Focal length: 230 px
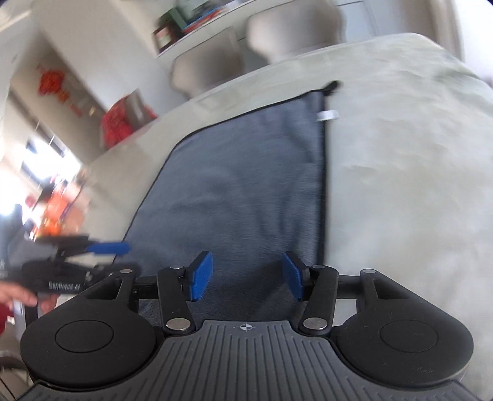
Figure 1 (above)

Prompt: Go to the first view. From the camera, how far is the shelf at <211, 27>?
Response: 100.7 centimetres

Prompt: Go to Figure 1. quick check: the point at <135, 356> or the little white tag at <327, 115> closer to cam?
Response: the point at <135, 356>

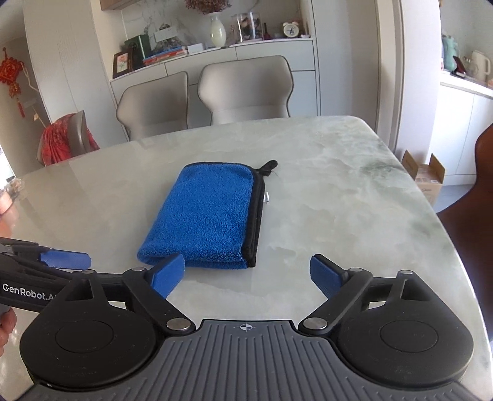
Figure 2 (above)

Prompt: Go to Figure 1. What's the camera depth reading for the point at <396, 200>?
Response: 15.1 centimetres

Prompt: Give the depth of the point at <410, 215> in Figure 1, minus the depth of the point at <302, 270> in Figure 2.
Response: -9.3 centimetres

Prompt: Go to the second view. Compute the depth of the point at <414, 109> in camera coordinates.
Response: 89.1 centimetres

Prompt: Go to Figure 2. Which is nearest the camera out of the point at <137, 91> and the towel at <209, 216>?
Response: the towel at <209, 216>

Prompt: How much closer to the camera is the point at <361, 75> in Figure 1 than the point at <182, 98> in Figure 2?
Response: 73.6 centimetres

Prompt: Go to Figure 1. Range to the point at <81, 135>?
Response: 251.7 centimetres

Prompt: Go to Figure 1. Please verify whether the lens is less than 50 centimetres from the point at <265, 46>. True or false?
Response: false

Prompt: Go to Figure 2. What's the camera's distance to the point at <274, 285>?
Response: 22.5 centimetres

